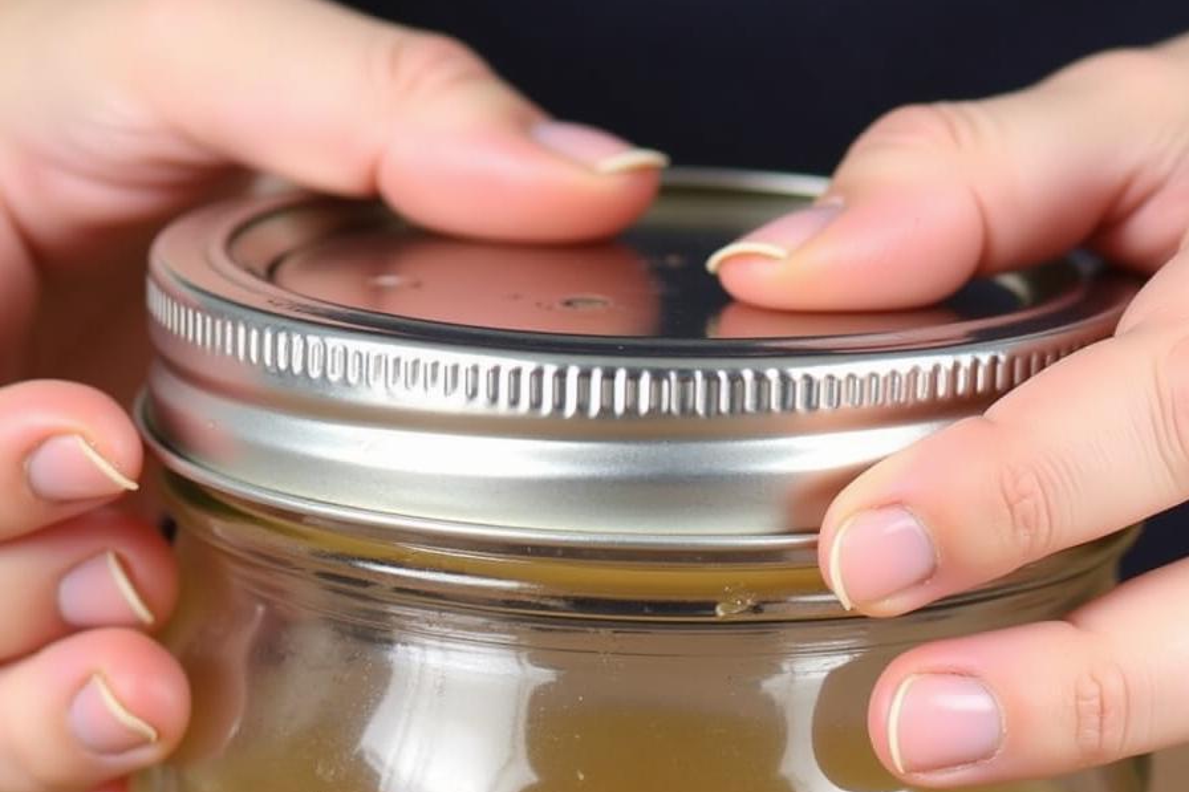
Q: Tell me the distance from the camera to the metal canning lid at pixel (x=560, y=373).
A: About 28.4 cm from the camera.
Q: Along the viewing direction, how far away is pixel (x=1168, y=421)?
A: It's about 28.2 cm away.
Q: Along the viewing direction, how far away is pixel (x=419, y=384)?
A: 28.8 cm from the camera.
